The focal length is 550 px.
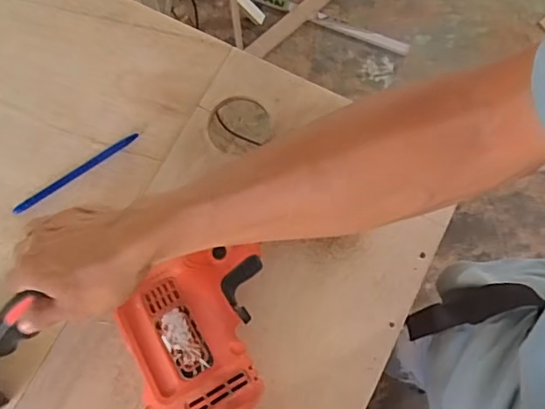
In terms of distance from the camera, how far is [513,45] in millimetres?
1440

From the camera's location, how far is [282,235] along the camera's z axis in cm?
36.9

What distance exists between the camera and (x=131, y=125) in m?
0.539

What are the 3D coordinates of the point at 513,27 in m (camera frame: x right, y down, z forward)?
(0.636, -0.467, 1.425)

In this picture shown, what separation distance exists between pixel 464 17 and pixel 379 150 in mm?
1290

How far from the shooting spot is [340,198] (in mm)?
342

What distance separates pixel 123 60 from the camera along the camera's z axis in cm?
55.8

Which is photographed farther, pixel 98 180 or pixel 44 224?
pixel 98 180

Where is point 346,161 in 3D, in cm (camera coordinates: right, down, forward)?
(4.5, -2.6, 32.7)

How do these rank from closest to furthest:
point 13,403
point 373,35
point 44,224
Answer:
point 44,224 → point 13,403 → point 373,35

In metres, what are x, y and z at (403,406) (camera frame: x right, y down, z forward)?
(0.289, 0.444, 1.236)

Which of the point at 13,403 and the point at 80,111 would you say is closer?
the point at 13,403

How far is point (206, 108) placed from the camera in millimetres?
543

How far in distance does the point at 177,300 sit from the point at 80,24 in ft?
1.070

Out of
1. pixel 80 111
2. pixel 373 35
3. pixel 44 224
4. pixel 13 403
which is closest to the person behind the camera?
pixel 44 224

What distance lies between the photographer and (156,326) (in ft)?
1.418

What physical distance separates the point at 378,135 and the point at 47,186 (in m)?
0.353

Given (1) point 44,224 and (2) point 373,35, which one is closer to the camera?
(1) point 44,224

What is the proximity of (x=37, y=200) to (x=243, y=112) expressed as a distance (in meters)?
0.218

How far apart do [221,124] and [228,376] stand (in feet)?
0.780

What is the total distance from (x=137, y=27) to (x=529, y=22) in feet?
4.030

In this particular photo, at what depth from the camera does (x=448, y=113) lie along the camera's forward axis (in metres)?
0.304

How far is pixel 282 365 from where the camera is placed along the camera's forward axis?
1.596ft
